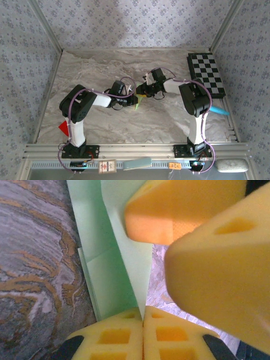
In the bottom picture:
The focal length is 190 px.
- hand-frame displacement to the pale green paper plane located at (103, 190): left by 15 mm, up by 61 mm, forward by 5 mm
